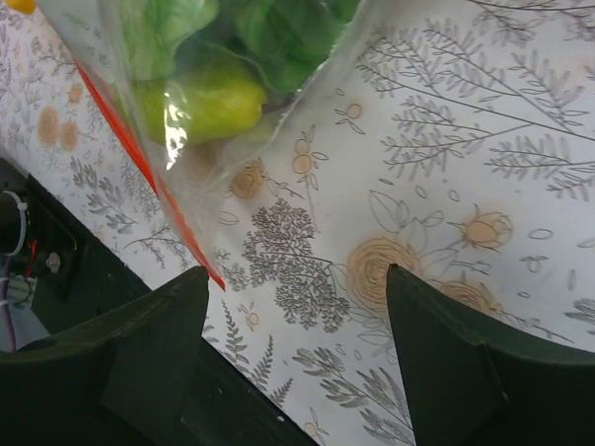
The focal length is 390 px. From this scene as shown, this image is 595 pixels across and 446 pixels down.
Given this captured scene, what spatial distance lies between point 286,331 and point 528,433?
0.181 metres

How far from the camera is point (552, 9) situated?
161 mm

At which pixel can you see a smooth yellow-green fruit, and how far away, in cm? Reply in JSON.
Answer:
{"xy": [206, 104], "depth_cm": 18.6}

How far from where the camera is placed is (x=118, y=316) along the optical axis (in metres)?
0.094

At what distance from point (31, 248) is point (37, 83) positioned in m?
0.165

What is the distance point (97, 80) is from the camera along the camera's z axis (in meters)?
0.215

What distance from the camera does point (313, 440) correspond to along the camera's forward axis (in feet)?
0.744

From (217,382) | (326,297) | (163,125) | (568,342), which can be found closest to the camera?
(568,342)

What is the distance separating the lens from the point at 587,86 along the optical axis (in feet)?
0.507

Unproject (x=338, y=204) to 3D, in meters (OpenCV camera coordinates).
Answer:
(0.023, -0.010, 0.214)

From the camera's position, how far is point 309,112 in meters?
0.223

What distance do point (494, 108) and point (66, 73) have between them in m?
0.366

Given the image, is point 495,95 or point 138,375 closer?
point 138,375

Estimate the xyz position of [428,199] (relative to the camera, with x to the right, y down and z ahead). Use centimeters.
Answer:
(6.4, -1.1, 18.8)

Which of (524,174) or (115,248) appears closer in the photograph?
(524,174)

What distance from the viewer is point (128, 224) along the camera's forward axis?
0.311 m

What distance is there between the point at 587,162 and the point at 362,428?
168 millimetres

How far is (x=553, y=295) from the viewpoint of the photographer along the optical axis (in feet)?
0.531
